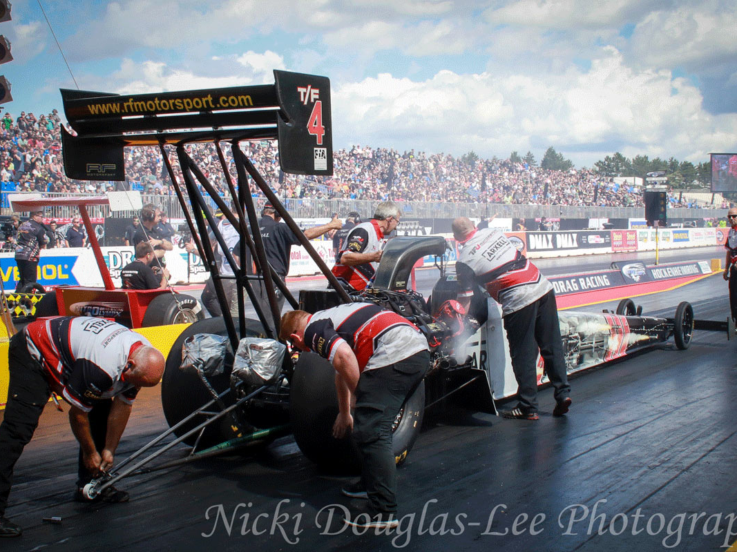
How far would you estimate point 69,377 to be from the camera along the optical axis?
3.73 m

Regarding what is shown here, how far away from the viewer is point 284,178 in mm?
27567

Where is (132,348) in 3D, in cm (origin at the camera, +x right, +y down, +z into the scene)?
(-135, 41, 384)

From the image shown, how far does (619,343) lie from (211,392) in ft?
17.1

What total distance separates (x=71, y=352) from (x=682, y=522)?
3.48 meters

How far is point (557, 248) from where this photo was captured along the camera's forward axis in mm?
29016

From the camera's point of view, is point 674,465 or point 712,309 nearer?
point 674,465

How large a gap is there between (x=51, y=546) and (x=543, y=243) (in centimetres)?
2695

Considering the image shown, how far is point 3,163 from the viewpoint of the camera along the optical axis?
20643 millimetres

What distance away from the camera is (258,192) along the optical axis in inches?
963

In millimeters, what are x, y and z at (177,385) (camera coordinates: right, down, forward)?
(-1353, 777, 4750)

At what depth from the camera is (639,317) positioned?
8363 mm

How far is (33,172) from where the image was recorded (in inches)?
831

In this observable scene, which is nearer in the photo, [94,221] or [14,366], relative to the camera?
[14,366]

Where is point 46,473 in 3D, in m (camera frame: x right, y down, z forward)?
(-2.19, 1.35, 4.56)

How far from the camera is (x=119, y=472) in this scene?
438 centimetres

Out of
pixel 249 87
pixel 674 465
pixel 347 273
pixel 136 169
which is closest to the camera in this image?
pixel 249 87

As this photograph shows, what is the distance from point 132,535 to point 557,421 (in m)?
3.56

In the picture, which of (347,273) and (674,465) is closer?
(674,465)

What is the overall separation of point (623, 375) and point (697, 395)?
1081mm

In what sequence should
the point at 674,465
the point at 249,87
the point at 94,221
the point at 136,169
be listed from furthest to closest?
the point at 136,169 → the point at 94,221 → the point at 674,465 → the point at 249,87

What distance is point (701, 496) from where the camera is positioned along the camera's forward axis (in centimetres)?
395

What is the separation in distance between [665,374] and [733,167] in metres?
57.6
